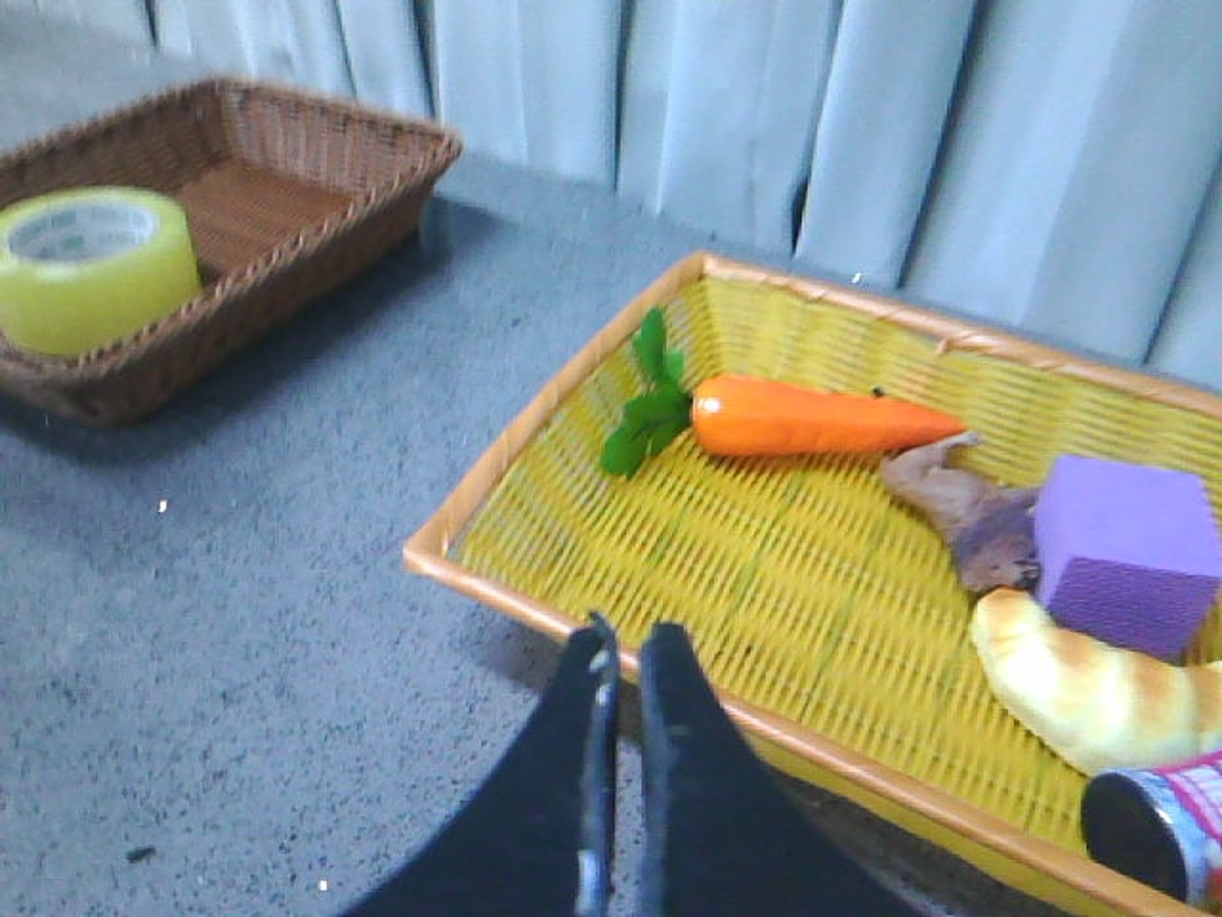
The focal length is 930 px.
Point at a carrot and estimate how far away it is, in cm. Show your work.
Position in the image: (745, 415)
Edge pixels: (692, 415), (948, 415)
Size in the image = 948 - 692 = 256 px
True size ~ 13.3 cm
Distance from the camera = focal length * true size / size in the image = 930 * 13.3 / 256 = 48.3 cm
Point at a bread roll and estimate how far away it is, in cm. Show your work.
Position in the image: (1104, 705)
Edge pixels: (1067, 762), (1109, 647)
Size in the image = sqrt((1109 - 1067)**2 + (762 - 647)**2) = 122 px
True size ~ 4.7 cm
Distance from the camera = focal length * true size / size in the image = 930 * 4.7 / 122 = 35.8 cm
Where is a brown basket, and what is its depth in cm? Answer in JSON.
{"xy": [298, 186], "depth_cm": 70.1}
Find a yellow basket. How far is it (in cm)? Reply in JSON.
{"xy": [825, 610], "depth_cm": 42.5}
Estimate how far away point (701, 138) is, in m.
0.660
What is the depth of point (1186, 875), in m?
0.290
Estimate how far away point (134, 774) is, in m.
0.352
